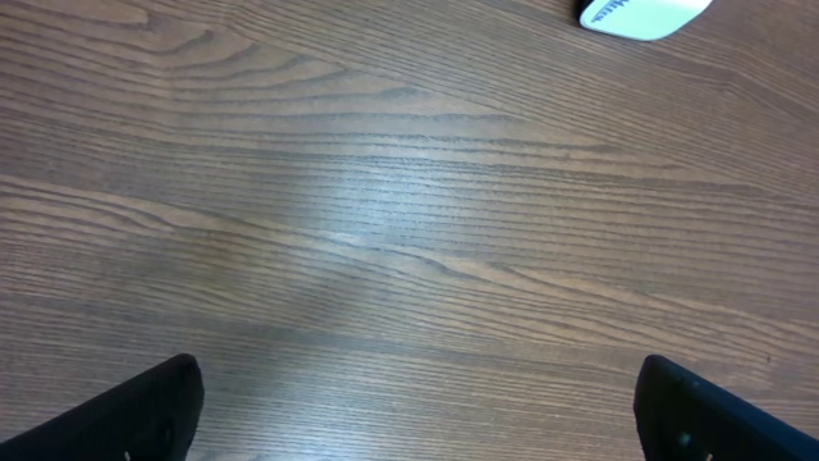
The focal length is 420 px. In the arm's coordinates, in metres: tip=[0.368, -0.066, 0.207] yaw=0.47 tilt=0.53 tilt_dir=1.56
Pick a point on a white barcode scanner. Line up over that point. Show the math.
White barcode scanner: at (641, 19)
Going straight down, the gripper lands at: (332, 279)
Gap right in the image ≈ 0.238 m
Gap up in the image ≈ 0.206 m
Image right, in the arm's axes = (cos(yaw), sin(yaw)) = (cos(0.47), sin(0.47)) = (0.892, 0.453)
Image up, in the arm's axes = (-sin(yaw), cos(yaw)) = (-0.453, 0.892)
Move = gap right * image right + gap up * image up = 0.238 * (0.892, 0.453) + 0.206 * (-0.453, 0.892) = (0.119, 0.292) m
Goal = tip + move = (0.368, -0.066) + (0.119, 0.292) = (0.487, 0.226) m
Length of the move = sqrt(0.119^2 + 0.292^2) = 0.315 m
Already lined up (within 0.02 m)? 0.315 >= 0.02, so no
